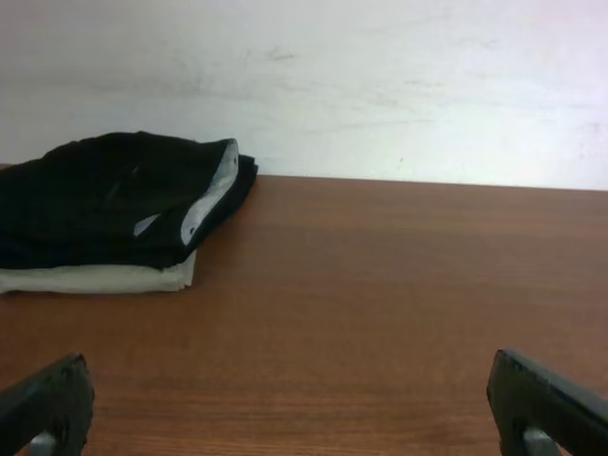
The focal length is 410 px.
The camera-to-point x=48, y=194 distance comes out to 394 mm.
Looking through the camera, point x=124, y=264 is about 351 mm away.
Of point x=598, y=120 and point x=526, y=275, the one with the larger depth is point x=598, y=120.
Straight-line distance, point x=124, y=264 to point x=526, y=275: 394 mm.
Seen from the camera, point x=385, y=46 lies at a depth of 535 mm.
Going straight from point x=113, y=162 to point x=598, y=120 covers 658 mm.
